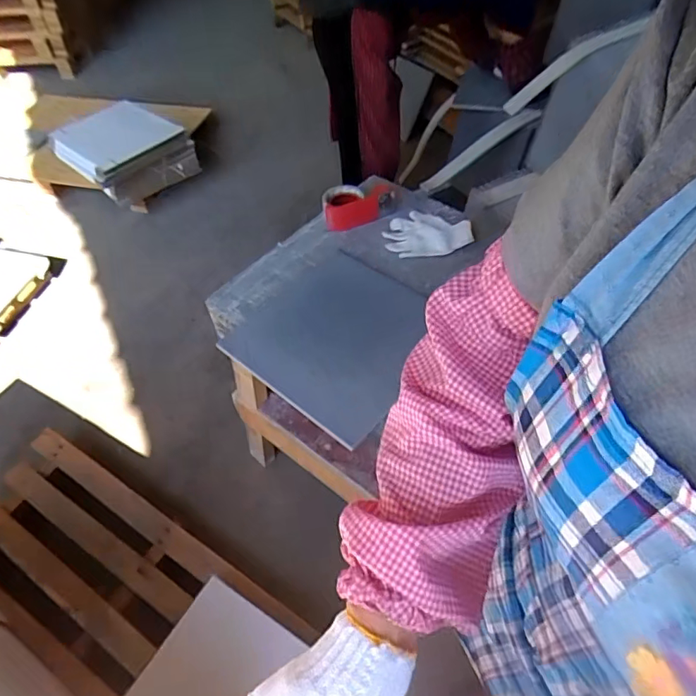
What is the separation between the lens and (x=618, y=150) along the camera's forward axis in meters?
0.222

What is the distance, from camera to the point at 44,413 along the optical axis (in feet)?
5.712

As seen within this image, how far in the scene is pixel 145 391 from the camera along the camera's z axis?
1612 millimetres

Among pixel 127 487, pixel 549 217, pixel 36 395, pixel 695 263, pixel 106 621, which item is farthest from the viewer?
pixel 36 395

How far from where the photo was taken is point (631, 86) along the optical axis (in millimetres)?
214

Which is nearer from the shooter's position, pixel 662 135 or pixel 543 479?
pixel 662 135

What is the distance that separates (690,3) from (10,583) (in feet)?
4.933

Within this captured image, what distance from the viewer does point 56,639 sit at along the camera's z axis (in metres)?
1.089

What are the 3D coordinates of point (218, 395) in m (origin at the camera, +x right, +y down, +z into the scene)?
(-0.400, 0.147, 1.560)

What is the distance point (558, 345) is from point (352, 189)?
0.938m

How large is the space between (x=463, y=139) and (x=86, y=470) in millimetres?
1868

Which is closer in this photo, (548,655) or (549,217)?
(549,217)

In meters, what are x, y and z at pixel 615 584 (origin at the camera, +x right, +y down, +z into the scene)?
(0.110, 0.098, 0.215)

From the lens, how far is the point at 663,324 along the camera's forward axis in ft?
0.626

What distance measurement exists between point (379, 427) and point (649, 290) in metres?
0.604

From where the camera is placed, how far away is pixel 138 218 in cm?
222.8

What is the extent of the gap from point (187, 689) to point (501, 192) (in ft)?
4.614

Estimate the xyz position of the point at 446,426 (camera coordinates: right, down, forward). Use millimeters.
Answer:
(65, 51, 337)

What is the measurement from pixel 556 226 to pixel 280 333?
679 millimetres

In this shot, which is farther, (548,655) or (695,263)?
(548,655)

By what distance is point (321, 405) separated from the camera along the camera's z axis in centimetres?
80.0

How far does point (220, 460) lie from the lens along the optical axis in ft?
4.662

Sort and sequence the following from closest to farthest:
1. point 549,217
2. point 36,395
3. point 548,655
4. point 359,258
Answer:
1. point 549,217
2. point 548,655
3. point 359,258
4. point 36,395
